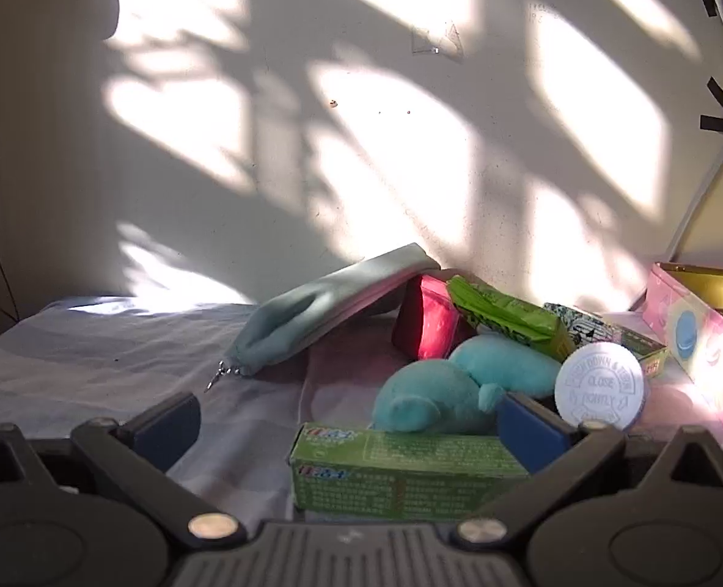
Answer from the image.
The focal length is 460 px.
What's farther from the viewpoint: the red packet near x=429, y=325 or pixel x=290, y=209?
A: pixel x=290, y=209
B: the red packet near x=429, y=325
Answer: A: pixel x=290, y=209
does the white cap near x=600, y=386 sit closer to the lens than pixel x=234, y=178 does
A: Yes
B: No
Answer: A: Yes
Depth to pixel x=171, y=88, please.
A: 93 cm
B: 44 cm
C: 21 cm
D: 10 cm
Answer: B: 44 cm
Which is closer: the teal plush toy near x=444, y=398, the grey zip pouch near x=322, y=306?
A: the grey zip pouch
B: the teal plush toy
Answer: B: the teal plush toy
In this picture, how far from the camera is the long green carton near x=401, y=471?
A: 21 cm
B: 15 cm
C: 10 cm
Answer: A: 21 cm
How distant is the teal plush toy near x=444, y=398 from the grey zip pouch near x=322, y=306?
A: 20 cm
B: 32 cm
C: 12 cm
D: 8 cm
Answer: C: 12 cm
